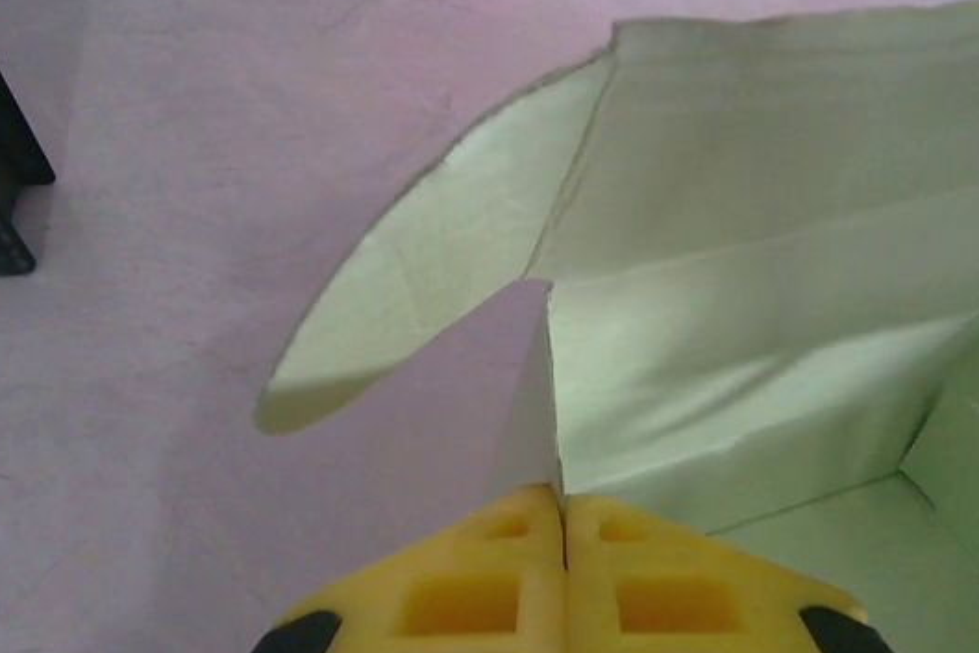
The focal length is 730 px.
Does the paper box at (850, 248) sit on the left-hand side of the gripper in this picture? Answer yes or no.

no

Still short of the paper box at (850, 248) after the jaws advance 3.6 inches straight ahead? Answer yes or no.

no

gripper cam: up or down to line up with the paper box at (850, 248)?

Up in the wrist-cam view.

